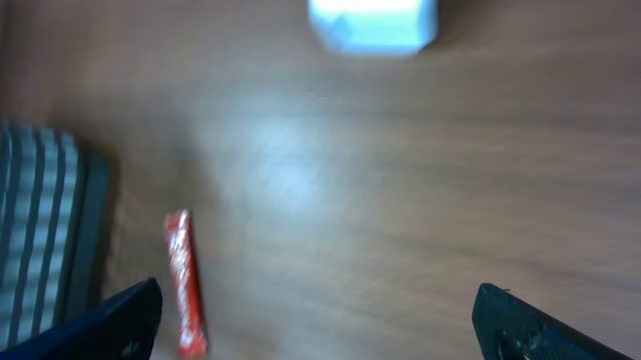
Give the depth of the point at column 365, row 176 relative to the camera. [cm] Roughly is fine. 29cm.
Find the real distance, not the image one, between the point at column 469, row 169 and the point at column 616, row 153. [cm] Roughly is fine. 9cm.
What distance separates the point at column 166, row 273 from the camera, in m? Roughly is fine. 0.38m.
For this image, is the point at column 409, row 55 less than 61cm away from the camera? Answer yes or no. Yes.
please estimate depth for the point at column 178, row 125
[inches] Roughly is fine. 16in.
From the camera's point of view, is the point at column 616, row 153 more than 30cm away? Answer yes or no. No.
